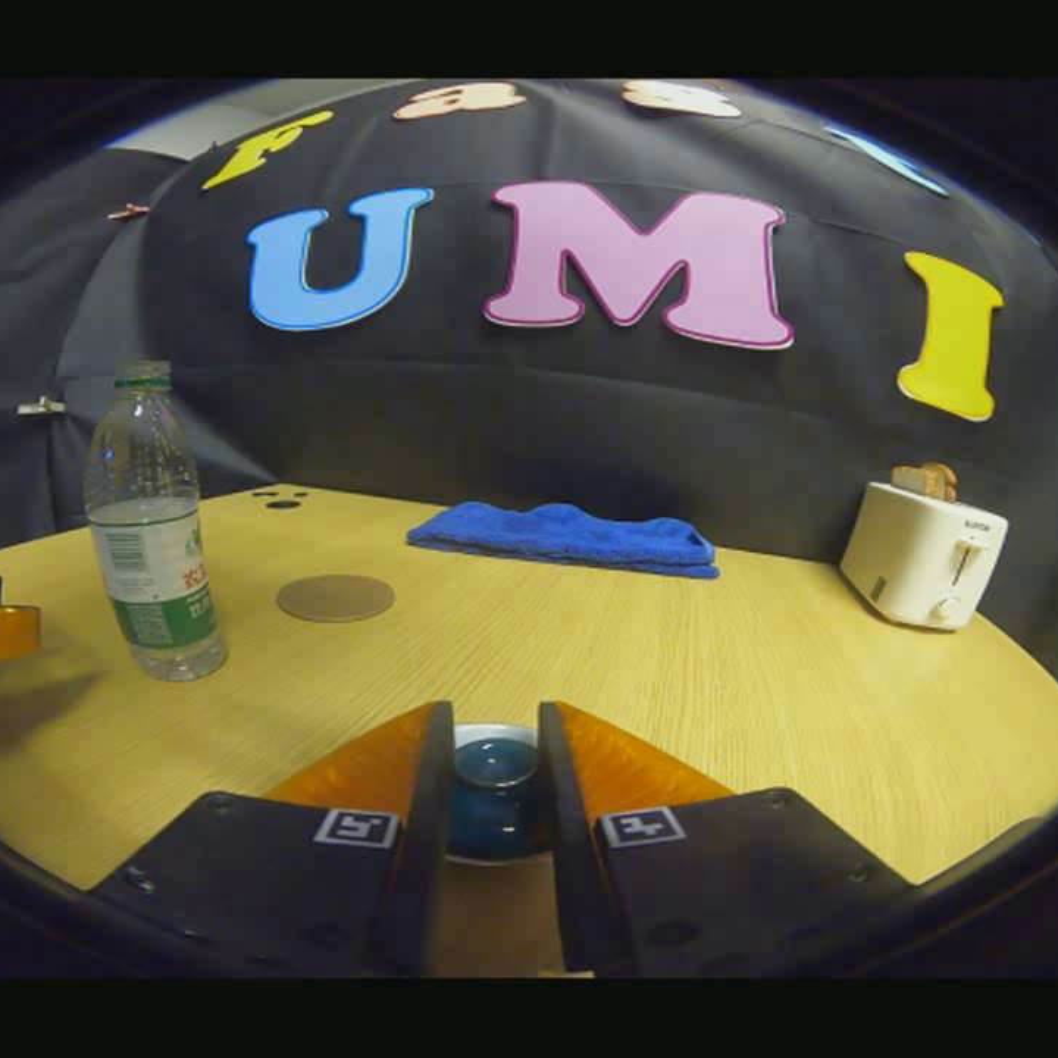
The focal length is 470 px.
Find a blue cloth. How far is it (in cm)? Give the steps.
Pixel: (553, 534)
Edge pixels: (431, 519), (713, 550)
Size in pixels = sqrt((713 - 431)^2 + (550 - 519)^2) = 284 px
True size: about 33.4 cm
Depth = focal length * true size / size in pixels = 470 * 33.4 / 284 = 55.3 cm
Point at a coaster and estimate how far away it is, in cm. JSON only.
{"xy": [337, 597], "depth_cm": 38.6}
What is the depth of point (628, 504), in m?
0.606
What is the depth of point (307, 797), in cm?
8.1
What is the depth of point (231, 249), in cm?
61.5
